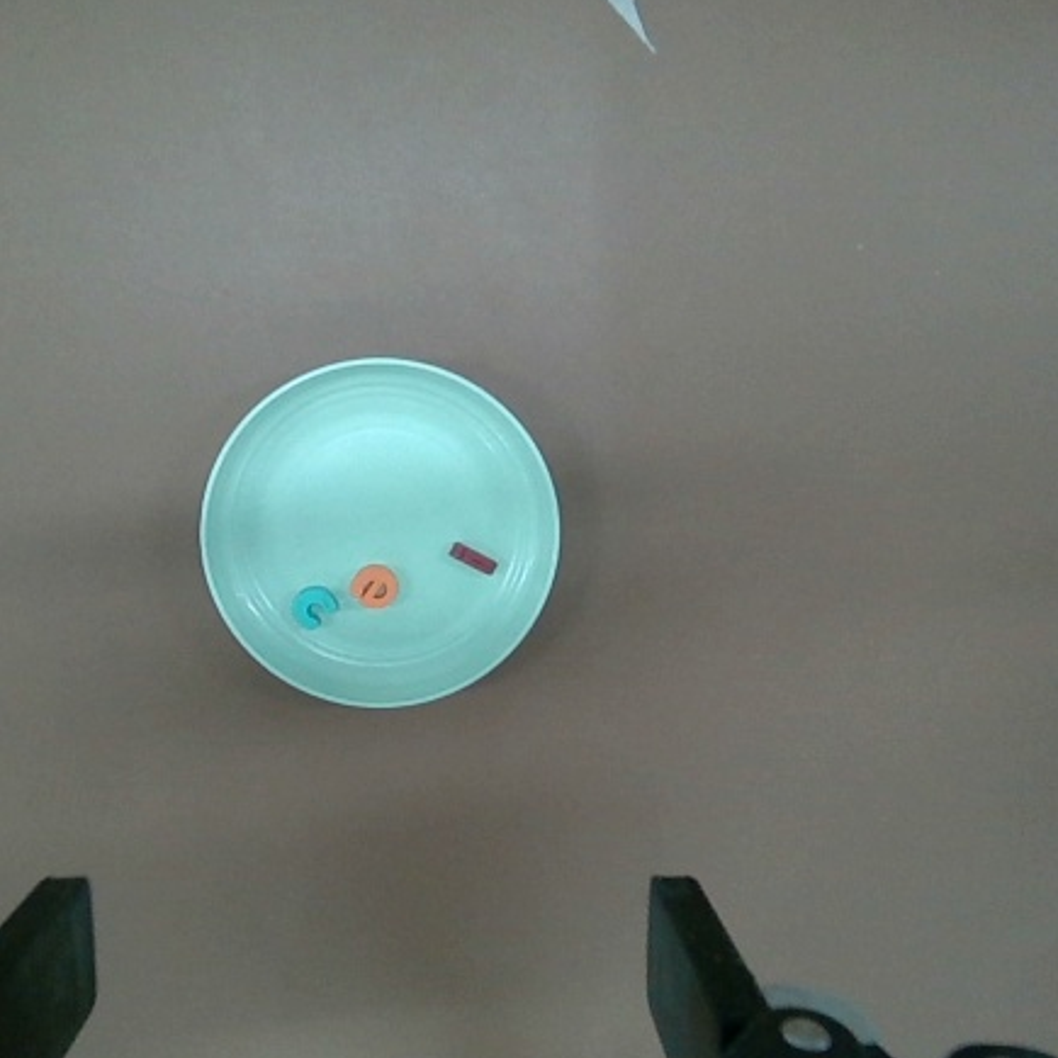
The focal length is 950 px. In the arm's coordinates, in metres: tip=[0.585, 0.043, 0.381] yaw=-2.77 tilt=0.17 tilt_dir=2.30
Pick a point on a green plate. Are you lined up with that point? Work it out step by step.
Green plate: at (390, 463)
Spot straight below the gripper: (373, 486)
Error right in the image ≈ 0.010 m
Error up in the image ≈ 0.012 m
Image right, in the arm's axes = (cos(yaw), sin(yaw)) = (cos(-2.77), sin(-2.77)) = (-0.932, -0.363)
Image up, in the arm's axes = (-sin(yaw), cos(yaw)) = (0.363, -0.932)
Move = error right × image right + error up × image up = 0.010 × (-0.932, -0.363) + 0.012 × (0.363, -0.932) = (-0.005, -0.015) m
New position = tip + move = (0.585, 0.043) + (-0.005, -0.015) = (0.580, 0.028) m
Distance to move = √((-0.005)² + (-0.015)²) = 0.016 m
Lined up (within 0.02 m)? 0.016 < 0.02, so yes
